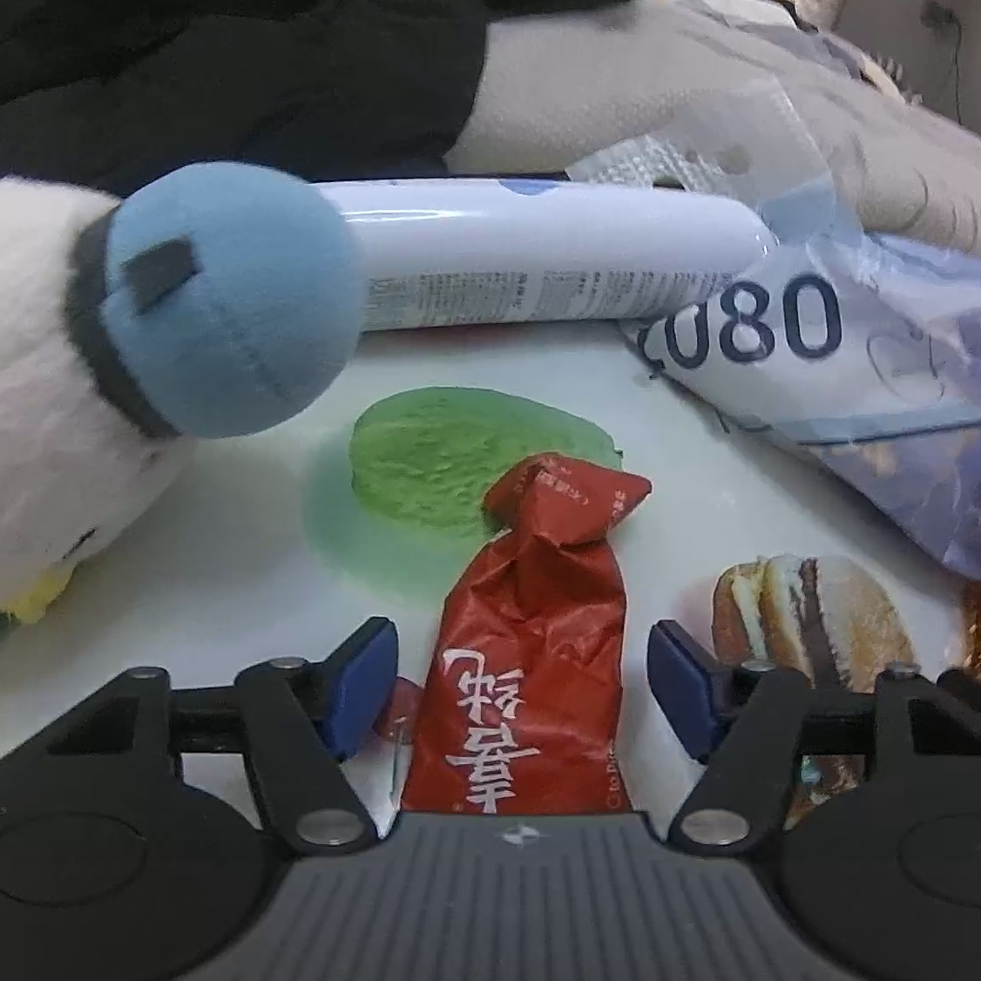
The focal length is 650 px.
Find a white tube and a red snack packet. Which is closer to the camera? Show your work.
White tube: at (544, 267), depth ≈ 22.6 cm
Red snack packet: at (526, 632), depth ≈ 15.2 cm
Comparison: 15.2 < 22.6
Closer to the camera: red snack packet
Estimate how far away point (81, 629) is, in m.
0.14
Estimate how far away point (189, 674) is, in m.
0.15
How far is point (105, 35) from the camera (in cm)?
20.3
